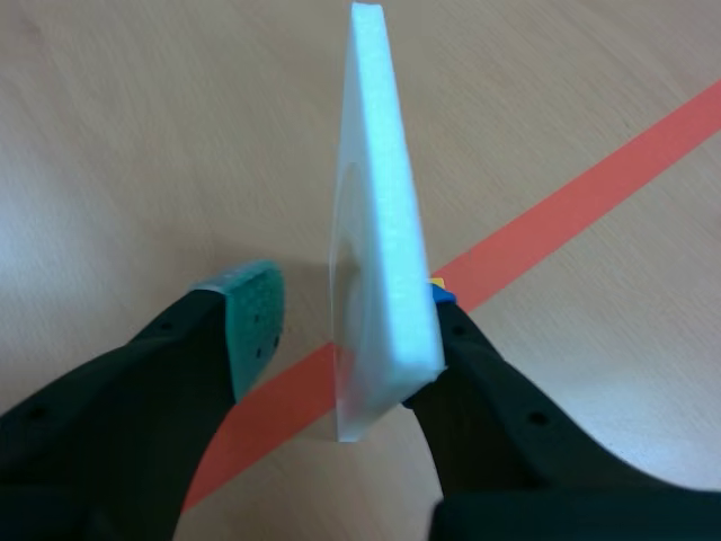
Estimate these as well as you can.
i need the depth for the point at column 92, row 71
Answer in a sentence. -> Its depth is about 8.1 inches.
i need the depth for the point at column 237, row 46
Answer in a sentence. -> Its depth is about 8.5 inches.
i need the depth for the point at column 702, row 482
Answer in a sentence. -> Its depth is about 6.0 inches.
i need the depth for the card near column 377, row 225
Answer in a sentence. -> Its depth is about 2.9 inches.
